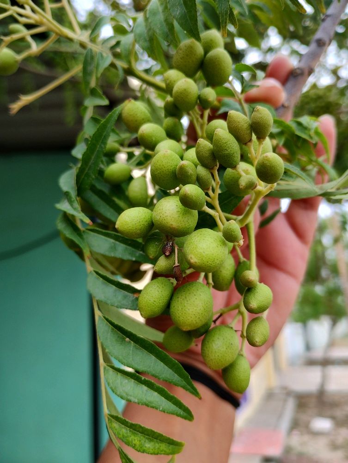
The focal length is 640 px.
> Guess the length of the green leaflet near (x=142, y=355).
4.4 centimeters
> Width of the green unripe fruit near (x=191, y=306) please.
1.5 centimeters
> Can you tell how far the green unripe fruit near (x=191, y=306) is from the camera?
22.4 centimeters
